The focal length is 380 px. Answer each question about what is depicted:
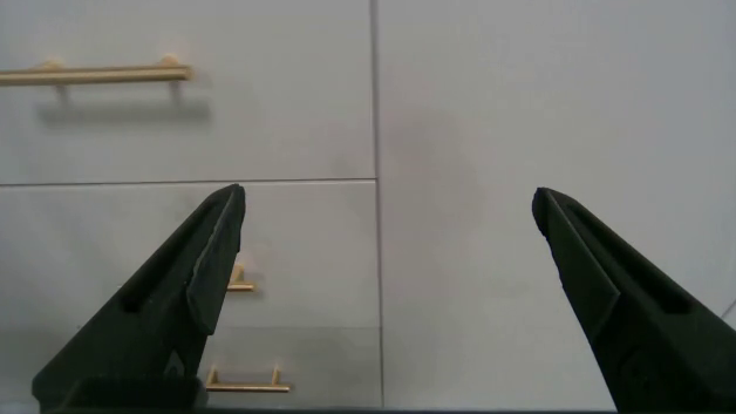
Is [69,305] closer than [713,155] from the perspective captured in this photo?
No

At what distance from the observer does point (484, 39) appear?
28.3 centimetres

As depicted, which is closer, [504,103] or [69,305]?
[504,103]

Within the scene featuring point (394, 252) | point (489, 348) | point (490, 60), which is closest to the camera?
point (490, 60)

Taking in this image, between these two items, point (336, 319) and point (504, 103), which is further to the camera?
point (336, 319)

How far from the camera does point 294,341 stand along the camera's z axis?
545mm

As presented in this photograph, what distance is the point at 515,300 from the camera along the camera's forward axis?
0.50 meters

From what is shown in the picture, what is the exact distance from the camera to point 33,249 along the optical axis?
0.42 metres

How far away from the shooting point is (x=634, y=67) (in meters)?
0.30

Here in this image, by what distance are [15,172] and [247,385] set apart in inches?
16.65

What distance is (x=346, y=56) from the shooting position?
0.949 feet

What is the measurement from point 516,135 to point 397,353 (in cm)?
38.5

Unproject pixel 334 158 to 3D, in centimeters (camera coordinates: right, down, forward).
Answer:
(-3.1, -4.4, 34.8)

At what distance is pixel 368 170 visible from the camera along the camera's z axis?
358 millimetres

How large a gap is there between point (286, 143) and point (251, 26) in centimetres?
9.9

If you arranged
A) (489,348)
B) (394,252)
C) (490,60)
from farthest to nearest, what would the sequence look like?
(489,348), (394,252), (490,60)

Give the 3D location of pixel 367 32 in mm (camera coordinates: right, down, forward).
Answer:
(-1, -128, 278)

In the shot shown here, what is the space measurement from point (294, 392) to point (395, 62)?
1.900 ft

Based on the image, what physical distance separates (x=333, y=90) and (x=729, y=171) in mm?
394

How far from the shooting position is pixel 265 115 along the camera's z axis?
1.050 feet

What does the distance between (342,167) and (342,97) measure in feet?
0.22

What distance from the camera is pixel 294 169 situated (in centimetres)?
35.5

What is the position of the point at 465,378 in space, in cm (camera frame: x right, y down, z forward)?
(16.2, 28.3, 63.1)
